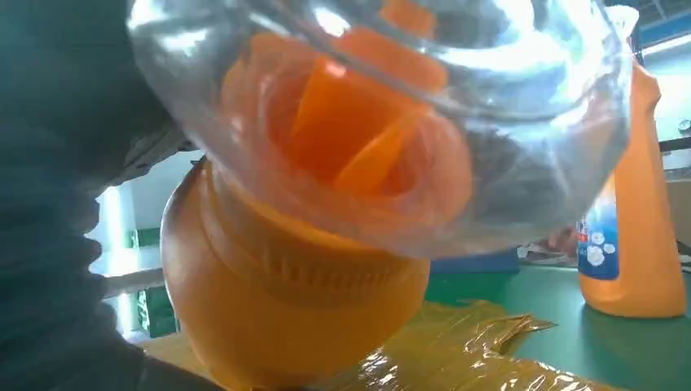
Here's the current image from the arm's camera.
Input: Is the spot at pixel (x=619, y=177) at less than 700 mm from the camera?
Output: yes
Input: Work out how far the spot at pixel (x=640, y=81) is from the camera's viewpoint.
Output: approximately 294 mm
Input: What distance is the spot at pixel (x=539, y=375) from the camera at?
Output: approximately 208 mm
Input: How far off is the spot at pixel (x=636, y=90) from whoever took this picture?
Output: approximately 294 mm
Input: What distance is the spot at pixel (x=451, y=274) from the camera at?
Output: approximately 467 mm
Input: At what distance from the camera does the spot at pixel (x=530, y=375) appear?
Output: approximately 208 mm
